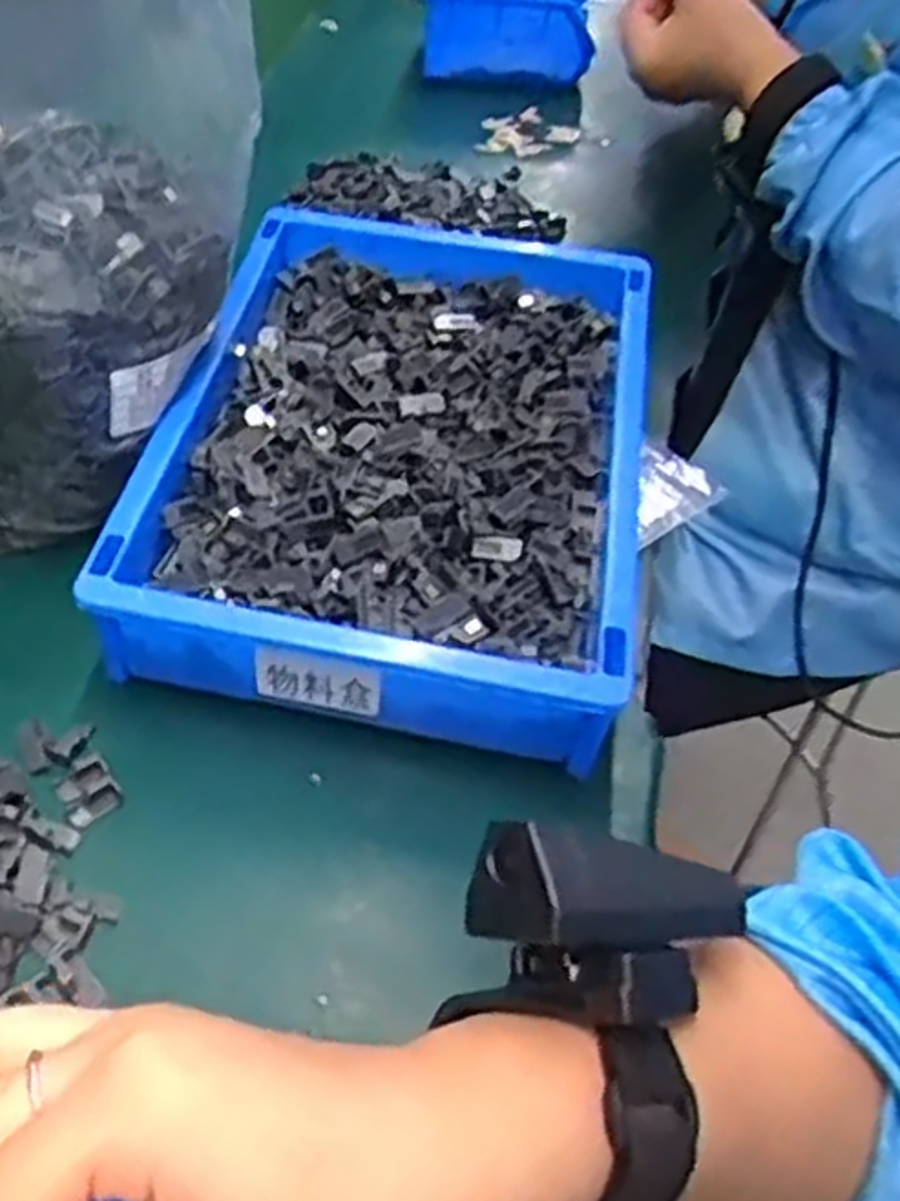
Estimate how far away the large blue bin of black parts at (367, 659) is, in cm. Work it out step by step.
Edge pixels: (90, 551), (636, 666)
Physical span ≈ 26.4 cm
Span in pixels = √((636 - 90)² + (666 - 551)²) = 558 px
Focal length ≈ 1130 px
Depth = focal length · physical span / span in pixels = 1130 · 26.4 / 558 = 53.5 cm
